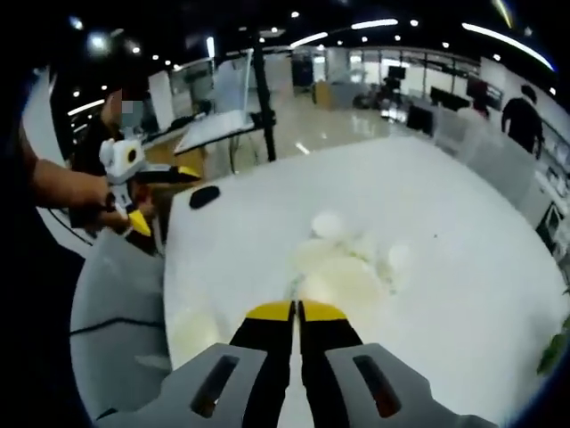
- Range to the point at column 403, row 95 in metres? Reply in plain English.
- The point at column 403, row 95 sits about 3.654 m away.
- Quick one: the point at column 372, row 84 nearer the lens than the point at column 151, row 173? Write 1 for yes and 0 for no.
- 0
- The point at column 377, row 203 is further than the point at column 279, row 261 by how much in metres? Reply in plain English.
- The point at column 377, row 203 is farther by 0.101 m.
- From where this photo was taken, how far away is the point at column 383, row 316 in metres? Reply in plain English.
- Maybe 0.250 m.
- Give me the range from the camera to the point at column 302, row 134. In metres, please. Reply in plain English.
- Approximately 3.275 m.
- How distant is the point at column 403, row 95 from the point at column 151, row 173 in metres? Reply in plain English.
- Best guess: 5.572 m.
